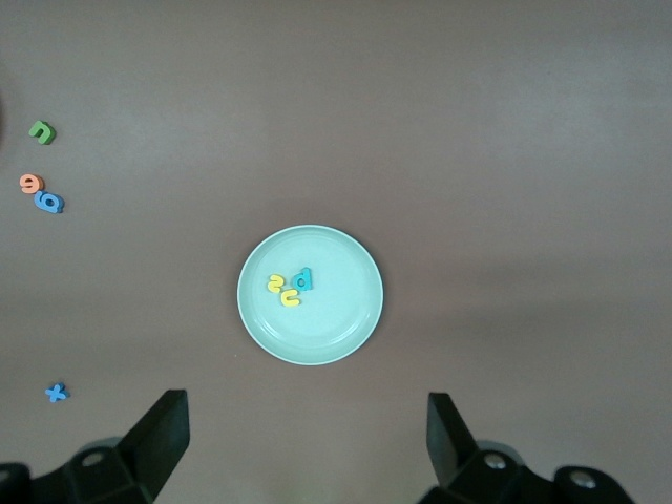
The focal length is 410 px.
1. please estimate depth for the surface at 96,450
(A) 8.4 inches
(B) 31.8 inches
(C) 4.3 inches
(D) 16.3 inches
(C) 4.3 inches
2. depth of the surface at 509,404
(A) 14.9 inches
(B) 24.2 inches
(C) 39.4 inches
(B) 24.2 inches
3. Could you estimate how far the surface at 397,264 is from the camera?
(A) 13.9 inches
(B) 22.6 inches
(B) 22.6 inches
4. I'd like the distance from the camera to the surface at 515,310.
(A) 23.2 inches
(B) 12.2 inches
(A) 23.2 inches
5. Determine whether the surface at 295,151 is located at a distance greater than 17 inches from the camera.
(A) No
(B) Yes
(B) Yes
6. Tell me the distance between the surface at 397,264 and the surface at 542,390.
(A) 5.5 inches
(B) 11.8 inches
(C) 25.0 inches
(B) 11.8 inches
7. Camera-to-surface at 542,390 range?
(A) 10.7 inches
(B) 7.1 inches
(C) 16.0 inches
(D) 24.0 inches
(D) 24.0 inches
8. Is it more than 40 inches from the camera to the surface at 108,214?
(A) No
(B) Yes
(A) No
